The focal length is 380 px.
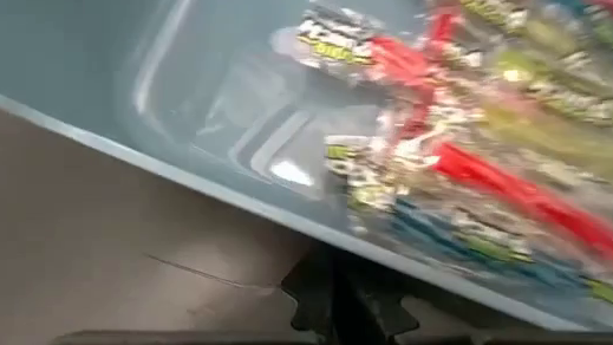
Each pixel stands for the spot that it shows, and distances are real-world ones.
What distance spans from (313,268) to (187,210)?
8.4cm

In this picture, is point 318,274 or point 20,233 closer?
point 318,274

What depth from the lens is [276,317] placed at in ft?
0.203

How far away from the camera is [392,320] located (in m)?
0.061

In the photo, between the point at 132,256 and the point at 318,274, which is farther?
the point at 132,256

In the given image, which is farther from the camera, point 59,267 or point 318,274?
point 59,267

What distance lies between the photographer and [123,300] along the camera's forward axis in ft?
0.464

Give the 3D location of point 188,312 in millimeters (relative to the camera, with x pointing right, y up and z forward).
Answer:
(-45, -53, 141)

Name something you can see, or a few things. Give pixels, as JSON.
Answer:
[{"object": "red candy", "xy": [468, 154]}]

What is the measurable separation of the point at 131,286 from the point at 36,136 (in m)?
0.077

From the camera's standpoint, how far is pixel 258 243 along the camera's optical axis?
0.148 metres

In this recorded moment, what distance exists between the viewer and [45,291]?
14.1 cm

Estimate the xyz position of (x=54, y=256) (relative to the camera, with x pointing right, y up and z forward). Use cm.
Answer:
(-9.9, -3.3, 14.5)

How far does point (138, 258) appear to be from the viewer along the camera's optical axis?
0.480 feet

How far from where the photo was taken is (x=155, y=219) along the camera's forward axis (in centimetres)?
15.0

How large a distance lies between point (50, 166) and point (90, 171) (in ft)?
0.058

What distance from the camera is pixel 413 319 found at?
6.2 cm

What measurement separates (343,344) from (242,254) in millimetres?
71
